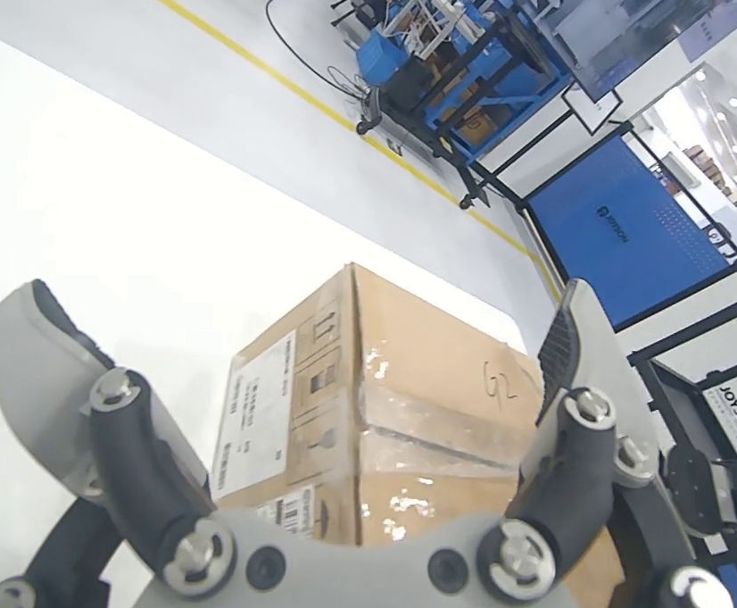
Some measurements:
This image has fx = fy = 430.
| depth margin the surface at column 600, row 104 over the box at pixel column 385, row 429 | 2.68 metres |
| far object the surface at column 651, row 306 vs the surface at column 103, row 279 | the surface at column 651, row 306 |
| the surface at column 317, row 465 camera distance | 0.23 metres |
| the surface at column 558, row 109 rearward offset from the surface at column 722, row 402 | 0.75 metres |
